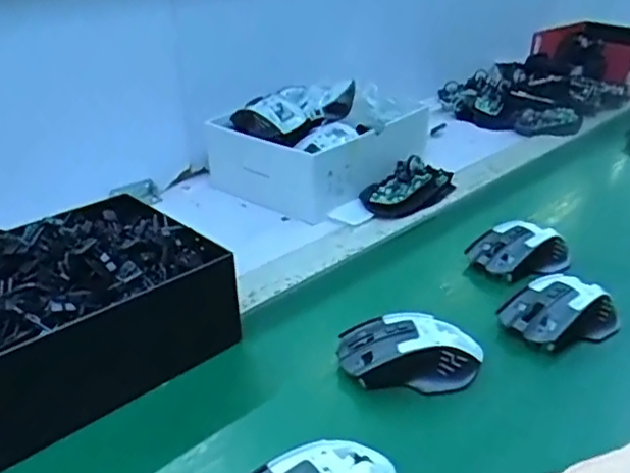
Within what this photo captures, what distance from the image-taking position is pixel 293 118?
79.2 centimetres

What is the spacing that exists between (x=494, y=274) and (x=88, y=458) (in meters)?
0.394

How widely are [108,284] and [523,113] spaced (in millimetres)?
760

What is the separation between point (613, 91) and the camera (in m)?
1.078

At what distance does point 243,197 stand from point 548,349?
17.08 inches

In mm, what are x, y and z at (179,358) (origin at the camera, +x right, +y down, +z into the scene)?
(-109, 99, 516)

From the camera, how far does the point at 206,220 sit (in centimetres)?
78.7

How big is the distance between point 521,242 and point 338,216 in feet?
0.717

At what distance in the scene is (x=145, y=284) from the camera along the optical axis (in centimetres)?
48.8

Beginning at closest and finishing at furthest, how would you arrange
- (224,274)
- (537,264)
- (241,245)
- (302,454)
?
(302,454), (224,274), (537,264), (241,245)

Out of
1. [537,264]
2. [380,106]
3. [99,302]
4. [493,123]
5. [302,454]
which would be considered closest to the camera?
[302,454]

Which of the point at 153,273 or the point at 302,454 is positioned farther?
the point at 153,273

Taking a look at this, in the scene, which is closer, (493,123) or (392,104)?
(392,104)

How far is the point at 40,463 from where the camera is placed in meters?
0.447

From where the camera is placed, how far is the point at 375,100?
881 millimetres

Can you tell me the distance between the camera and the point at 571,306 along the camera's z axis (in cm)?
52.9

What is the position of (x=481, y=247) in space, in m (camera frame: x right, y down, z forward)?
(0.170, 0.011, 0.652)

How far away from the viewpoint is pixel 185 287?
0.502 metres

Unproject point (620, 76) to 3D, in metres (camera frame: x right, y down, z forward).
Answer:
(0.558, -0.292, 1.166)

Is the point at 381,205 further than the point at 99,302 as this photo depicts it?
Yes

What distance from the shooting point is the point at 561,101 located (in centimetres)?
102.9

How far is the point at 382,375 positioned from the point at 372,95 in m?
0.501

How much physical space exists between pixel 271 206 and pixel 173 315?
30.3 cm
